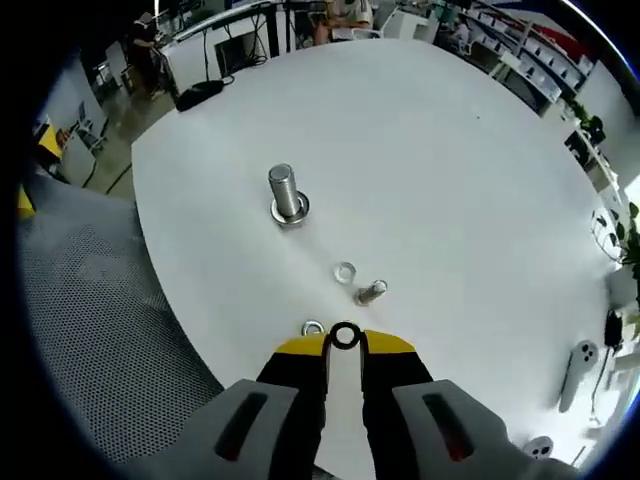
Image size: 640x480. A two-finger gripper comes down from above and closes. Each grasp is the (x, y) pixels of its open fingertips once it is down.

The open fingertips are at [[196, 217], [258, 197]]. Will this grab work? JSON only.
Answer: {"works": false, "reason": "misses"}

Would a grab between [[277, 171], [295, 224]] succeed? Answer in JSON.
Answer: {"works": true}

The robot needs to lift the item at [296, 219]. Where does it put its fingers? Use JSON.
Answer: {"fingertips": [[262, 202], [309, 189]]}

